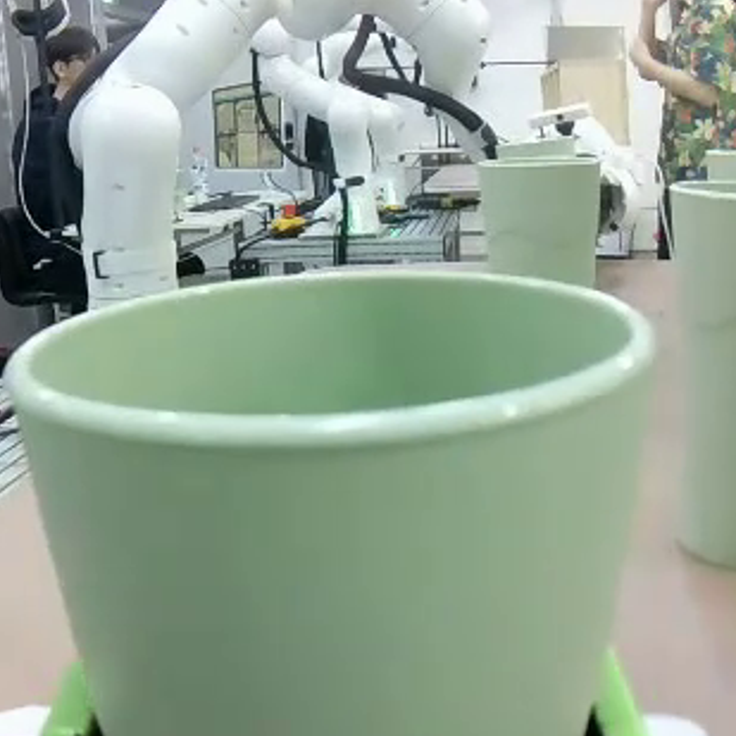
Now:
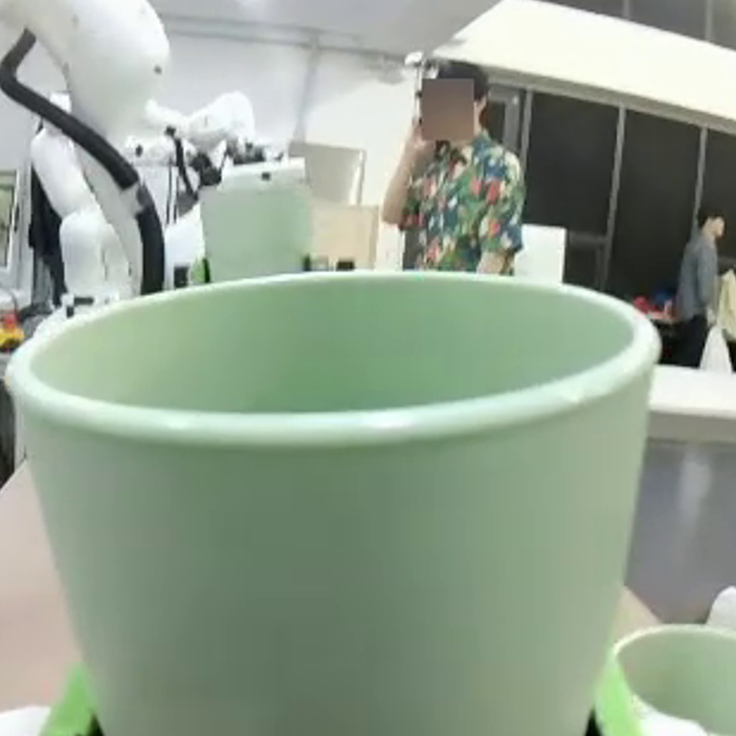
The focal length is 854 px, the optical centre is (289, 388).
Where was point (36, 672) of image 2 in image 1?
hidden
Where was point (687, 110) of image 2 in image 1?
out of view
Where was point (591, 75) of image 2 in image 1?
out of view
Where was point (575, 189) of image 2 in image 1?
out of view
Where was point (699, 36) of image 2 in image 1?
out of view
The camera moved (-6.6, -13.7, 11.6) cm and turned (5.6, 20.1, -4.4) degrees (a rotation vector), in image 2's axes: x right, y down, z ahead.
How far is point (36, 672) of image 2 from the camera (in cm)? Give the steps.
Same point in image 1: hidden, so can't triangulate
Estimated depth ≈ 52.6 cm
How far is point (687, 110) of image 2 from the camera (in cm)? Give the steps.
Same point in image 1: out of view, so can't triangulate
Estimated depth ≈ 537.0 cm
